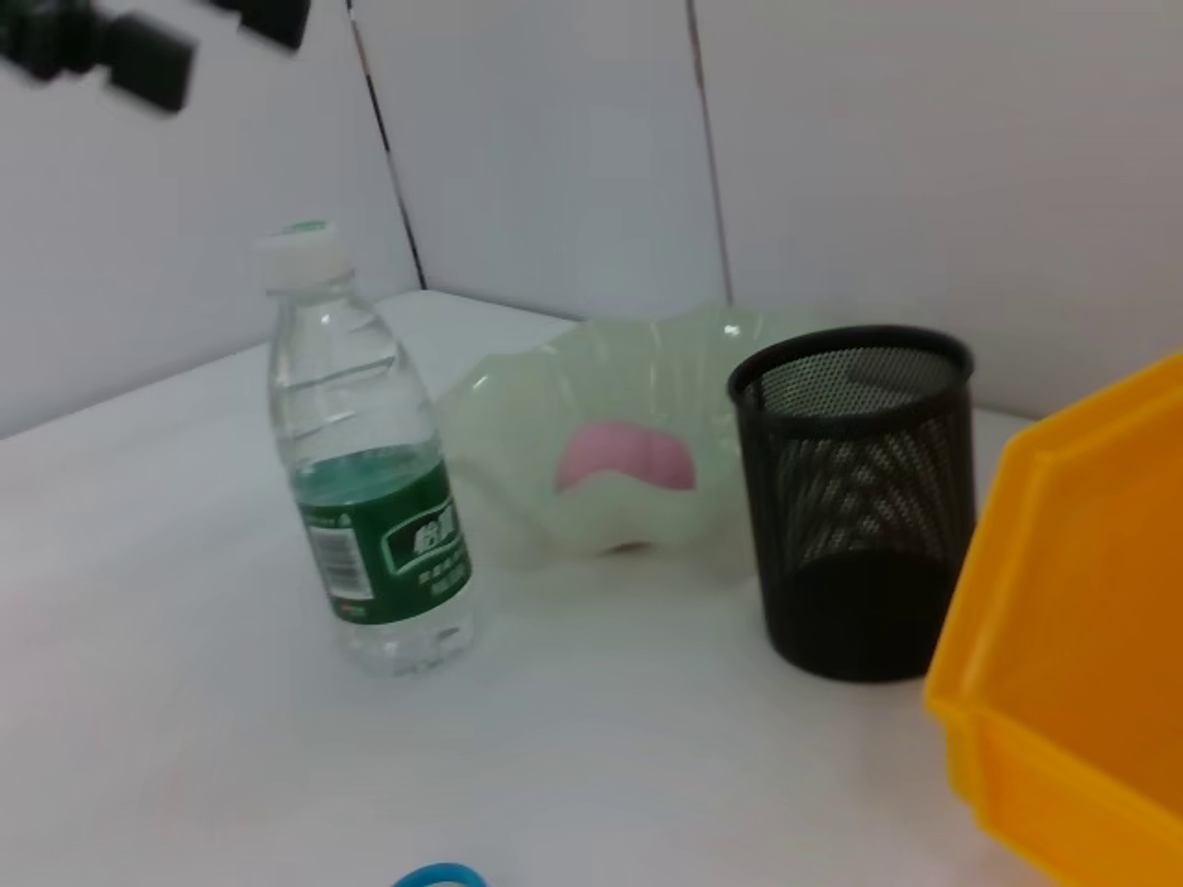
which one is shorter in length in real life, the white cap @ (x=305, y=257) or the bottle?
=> the white cap
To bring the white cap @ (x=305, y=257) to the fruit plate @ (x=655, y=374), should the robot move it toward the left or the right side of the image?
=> right
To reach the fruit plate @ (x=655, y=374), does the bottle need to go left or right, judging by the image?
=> right
